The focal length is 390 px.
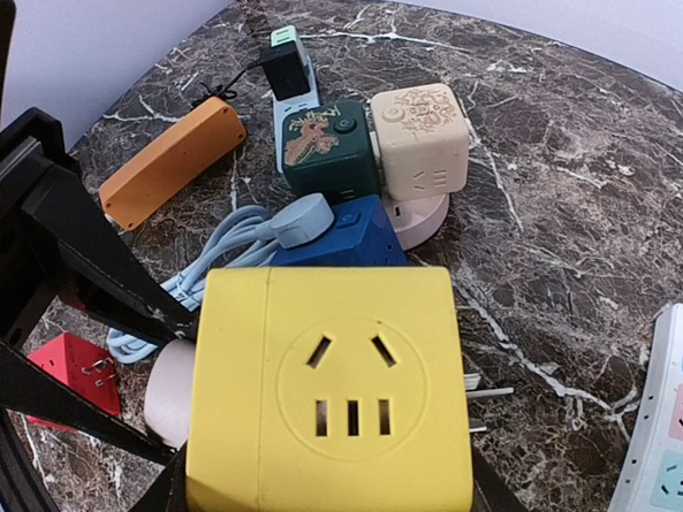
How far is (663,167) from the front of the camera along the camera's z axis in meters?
0.272

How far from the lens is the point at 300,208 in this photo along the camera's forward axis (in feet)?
0.728

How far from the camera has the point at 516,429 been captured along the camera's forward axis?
0.703 feet

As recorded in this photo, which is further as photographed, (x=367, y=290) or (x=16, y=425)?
(x=16, y=425)

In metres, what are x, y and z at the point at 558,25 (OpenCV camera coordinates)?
(0.271, -0.288, 0.385)

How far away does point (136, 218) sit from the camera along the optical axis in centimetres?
35.7

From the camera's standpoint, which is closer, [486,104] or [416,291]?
[416,291]

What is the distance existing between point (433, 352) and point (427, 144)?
0.172 meters

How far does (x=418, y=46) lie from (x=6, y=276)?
44.4 cm

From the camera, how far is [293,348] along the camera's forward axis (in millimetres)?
79

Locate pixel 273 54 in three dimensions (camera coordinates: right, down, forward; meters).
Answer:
(-0.062, -0.184, 0.325)

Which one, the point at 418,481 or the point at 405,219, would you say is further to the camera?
the point at 405,219

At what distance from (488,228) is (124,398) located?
32.2cm

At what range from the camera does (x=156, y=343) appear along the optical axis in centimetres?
13.0

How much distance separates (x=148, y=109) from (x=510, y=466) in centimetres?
56.2

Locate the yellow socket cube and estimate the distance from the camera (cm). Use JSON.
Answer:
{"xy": [327, 395], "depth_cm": 7.5}

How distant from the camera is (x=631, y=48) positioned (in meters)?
0.338

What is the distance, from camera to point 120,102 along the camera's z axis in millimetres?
508
